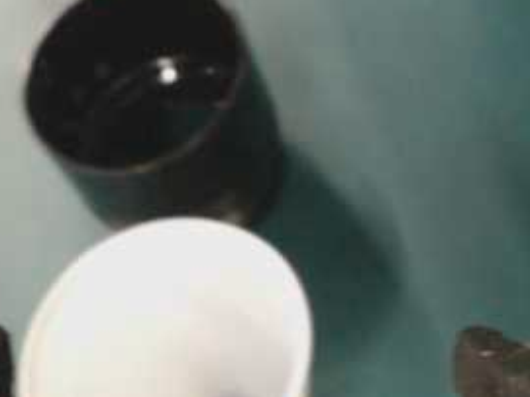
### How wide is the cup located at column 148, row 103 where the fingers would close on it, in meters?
0.072 meters

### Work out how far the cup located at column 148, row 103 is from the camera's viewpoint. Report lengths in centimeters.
42.8 centimeters

